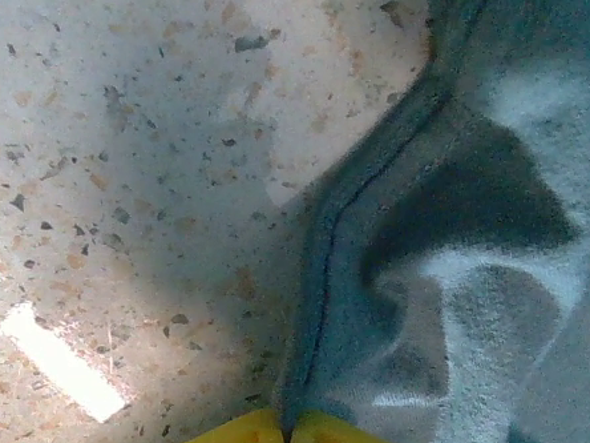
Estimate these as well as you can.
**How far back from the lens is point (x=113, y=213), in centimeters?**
9 cm from the camera.

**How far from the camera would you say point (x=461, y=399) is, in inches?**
Around 5 in.

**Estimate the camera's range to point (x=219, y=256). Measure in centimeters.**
It's about 10 cm away.

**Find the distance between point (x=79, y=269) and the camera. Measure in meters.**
I'd say 0.09 m.

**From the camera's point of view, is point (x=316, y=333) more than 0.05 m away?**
yes

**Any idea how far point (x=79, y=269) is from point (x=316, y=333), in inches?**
Close to 2 in.

